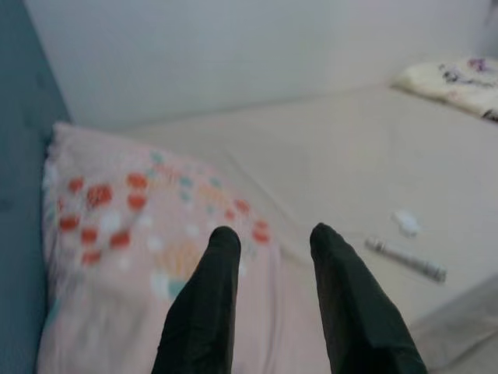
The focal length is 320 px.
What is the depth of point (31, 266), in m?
0.35
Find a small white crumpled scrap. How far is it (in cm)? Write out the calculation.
Pixel: (406, 221)
Opposite edges: (398, 210), (415, 237)
Span in pixels = sqrt((415 - 398)^2 + (237 - 210)^2) = 32 px
True span: about 6.9 cm
Distance from the camera = focal length * true span / span in pixels = 320 * 6.9 / 32 = 69.0 cm
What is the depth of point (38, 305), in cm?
33.8
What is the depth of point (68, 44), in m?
0.81
